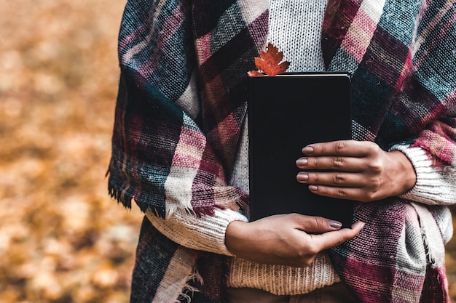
The black book appears at a camera distance of 106.1 cm.
The point at 221,155 appears at a camera distance of 117.8 cm.
The point at 279,97 appears at a camera distance of 104.2 cm.
